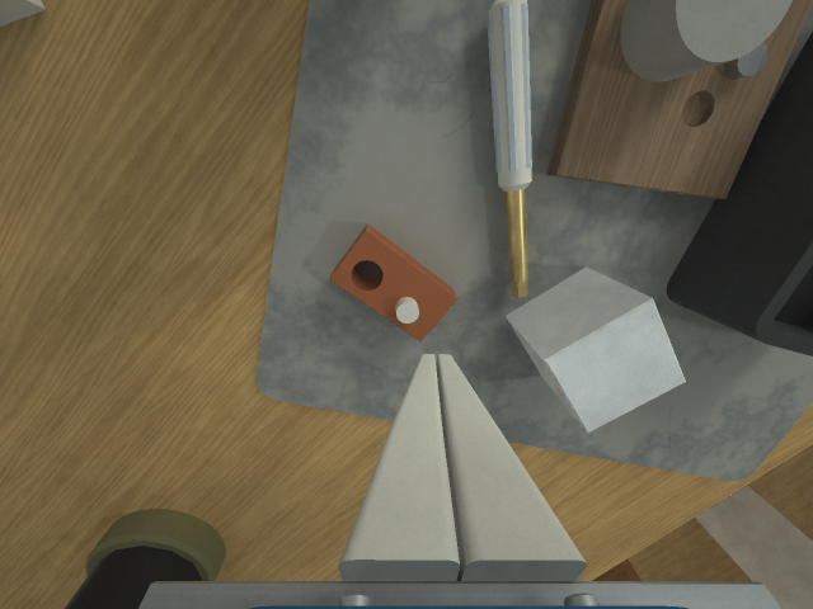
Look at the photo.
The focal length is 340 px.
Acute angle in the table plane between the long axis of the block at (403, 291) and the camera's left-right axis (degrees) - 38°
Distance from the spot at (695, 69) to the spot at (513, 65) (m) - 0.073m
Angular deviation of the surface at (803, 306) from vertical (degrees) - 90°
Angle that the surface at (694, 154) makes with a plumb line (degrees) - 90°
